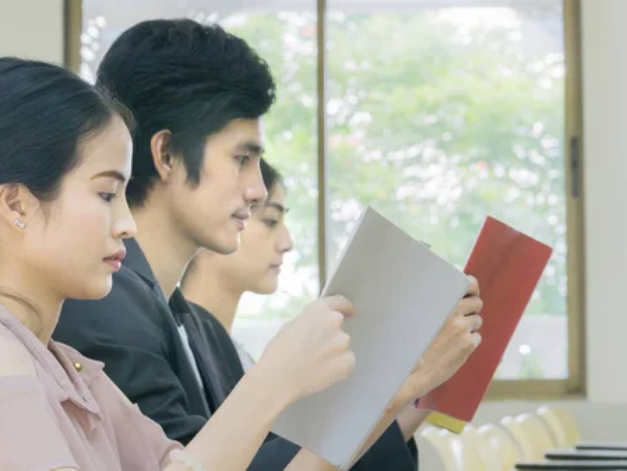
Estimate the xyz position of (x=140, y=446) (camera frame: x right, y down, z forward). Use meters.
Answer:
(-0.20, 0.24, 1.50)

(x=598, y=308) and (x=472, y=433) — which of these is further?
(x=598, y=308)

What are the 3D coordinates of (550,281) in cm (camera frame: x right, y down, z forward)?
(99, 19, 556)

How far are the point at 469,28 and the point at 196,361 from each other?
375 centimetres

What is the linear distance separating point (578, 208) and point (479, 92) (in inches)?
25.0

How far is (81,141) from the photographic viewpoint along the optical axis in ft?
4.59

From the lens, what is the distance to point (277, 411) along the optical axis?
4.52 ft

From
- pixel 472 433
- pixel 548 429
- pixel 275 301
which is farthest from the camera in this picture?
pixel 275 301

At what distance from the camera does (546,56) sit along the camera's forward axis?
5.59 metres

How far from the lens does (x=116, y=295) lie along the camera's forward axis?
1.83 meters

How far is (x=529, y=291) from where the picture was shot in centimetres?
220

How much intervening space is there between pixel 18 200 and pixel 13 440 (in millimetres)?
300

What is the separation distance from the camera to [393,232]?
151cm

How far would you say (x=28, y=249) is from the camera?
136 cm

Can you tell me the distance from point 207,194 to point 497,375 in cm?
364

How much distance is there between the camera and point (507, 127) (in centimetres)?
561

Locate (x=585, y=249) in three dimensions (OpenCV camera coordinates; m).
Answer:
(1.12, 0.06, 5.50)

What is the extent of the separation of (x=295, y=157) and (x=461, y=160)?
2.28ft

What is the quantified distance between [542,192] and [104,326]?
3999 millimetres

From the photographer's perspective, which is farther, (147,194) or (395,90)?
(395,90)

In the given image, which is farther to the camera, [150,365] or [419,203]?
[419,203]

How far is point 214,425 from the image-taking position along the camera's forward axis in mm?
1351

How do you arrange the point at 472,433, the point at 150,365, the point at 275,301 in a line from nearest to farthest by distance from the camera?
1. the point at 150,365
2. the point at 472,433
3. the point at 275,301
